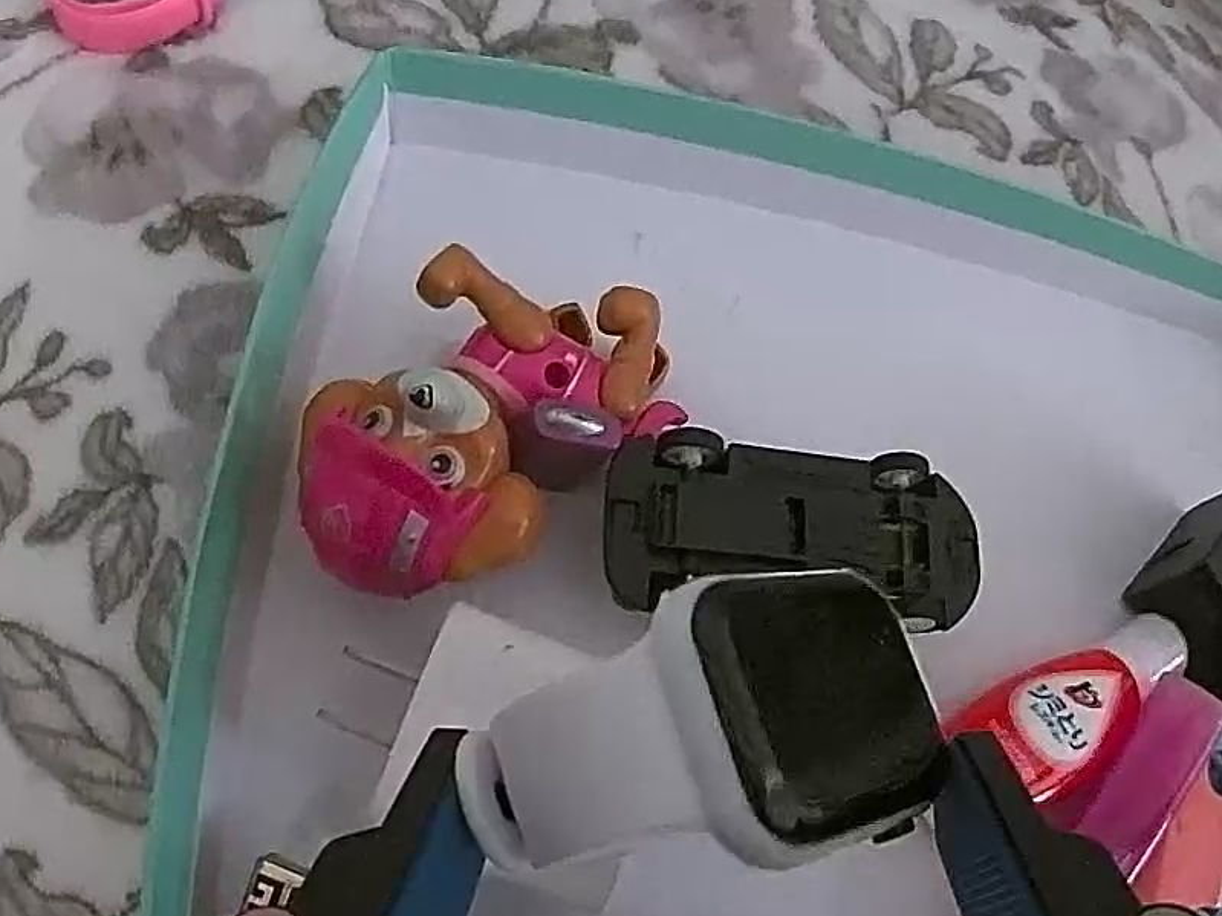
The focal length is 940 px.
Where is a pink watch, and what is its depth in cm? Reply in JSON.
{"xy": [187, 0], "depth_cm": 20.1}
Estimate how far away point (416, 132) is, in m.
0.207
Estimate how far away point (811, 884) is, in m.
0.175
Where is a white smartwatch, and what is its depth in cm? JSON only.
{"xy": [773, 717], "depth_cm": 9.5}
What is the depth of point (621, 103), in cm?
20.2
